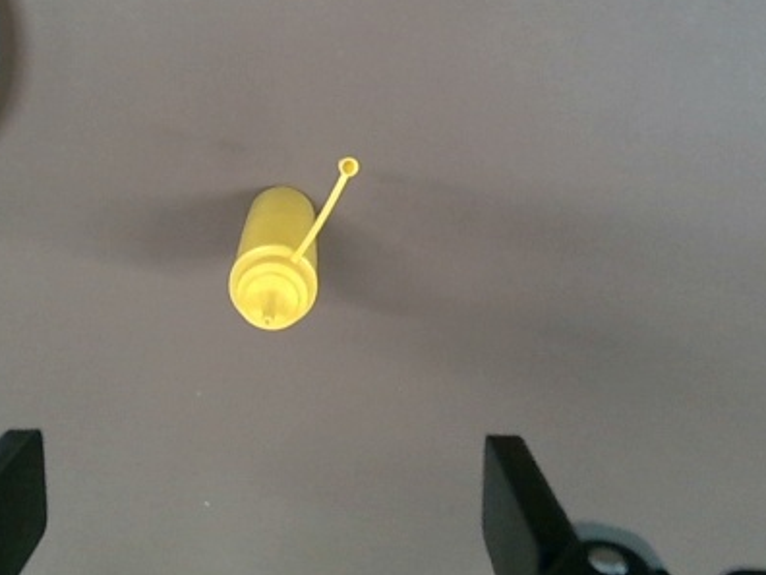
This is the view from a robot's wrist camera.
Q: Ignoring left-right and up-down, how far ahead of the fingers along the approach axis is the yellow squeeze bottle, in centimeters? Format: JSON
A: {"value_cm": 22.6}
